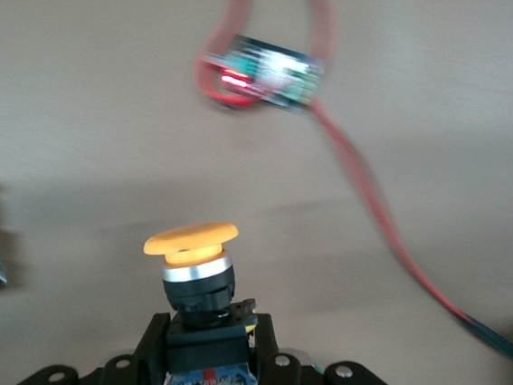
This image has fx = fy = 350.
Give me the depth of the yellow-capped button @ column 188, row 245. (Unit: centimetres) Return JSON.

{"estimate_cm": 13.1}

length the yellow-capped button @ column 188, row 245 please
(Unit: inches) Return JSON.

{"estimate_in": 1.3}

